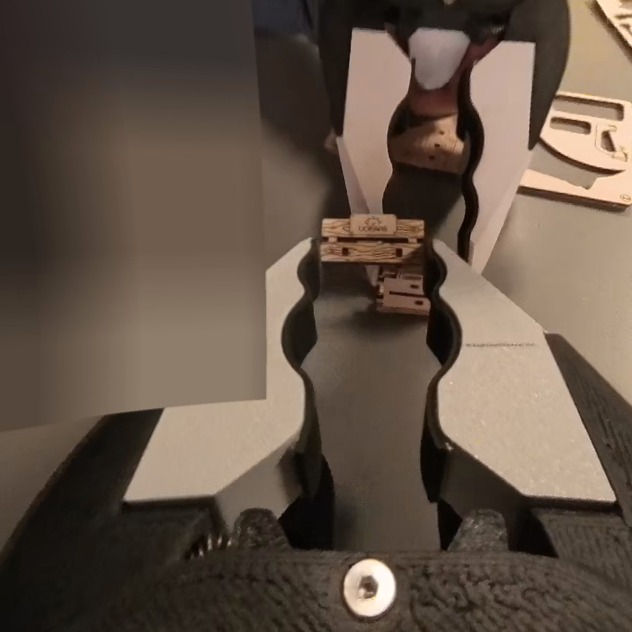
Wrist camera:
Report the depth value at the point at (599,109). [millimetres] 234 mm.
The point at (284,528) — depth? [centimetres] 15.4 cm.
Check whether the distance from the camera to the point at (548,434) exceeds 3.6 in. No.
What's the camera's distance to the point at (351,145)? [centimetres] 17.0 cm.
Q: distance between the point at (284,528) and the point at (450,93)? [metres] 0.203 m.
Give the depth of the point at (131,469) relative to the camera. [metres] 0.074 m.
